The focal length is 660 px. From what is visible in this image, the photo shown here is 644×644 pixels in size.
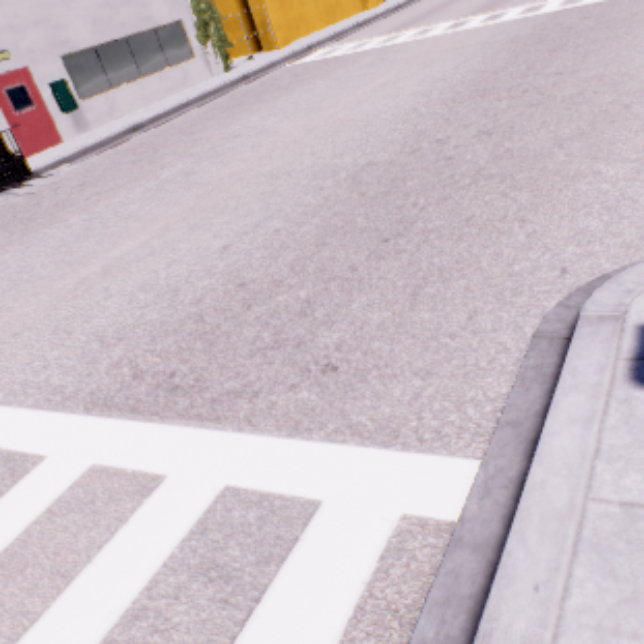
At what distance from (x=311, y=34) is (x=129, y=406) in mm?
30958

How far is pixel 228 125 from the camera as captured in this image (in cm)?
1785

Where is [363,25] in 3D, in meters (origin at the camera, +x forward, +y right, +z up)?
(31.90, 2.17, 14.77)

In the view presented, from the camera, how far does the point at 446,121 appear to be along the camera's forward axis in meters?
12.0

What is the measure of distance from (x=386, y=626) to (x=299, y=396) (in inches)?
92.6

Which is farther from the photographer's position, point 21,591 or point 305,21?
point 305,21

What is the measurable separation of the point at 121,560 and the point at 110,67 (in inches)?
866

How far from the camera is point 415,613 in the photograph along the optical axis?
354 centimetres

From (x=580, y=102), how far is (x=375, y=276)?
6.04 meters

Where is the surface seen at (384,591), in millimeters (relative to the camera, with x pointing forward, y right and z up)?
(3725, 364, -1460)

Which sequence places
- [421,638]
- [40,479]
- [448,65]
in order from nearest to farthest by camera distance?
[421,638] → [40,479] → [448,65]

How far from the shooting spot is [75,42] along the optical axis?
21840 millimetres

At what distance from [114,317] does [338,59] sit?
18.6m

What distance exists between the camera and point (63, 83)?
21321 millimetres

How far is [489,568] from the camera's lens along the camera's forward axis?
3.53 meters

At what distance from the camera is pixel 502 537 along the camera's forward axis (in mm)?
3667

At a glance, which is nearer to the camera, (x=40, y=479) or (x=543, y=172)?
(x=40, y=479)

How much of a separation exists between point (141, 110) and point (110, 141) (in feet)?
13.1

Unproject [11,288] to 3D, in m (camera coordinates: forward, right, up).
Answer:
(10.54, -4.60, 0.55)

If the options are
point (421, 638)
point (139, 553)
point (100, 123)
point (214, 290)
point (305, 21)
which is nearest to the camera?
point (421, 638)

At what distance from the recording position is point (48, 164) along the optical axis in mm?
18521

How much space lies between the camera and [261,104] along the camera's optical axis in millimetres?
19411

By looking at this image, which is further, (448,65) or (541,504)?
(448,65)
